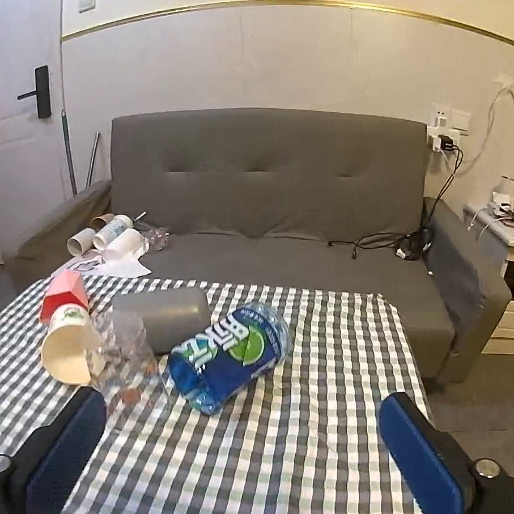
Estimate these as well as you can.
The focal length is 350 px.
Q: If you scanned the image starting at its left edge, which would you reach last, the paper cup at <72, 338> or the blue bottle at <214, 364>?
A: The blue bottle
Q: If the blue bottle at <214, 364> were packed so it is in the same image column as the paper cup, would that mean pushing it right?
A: No
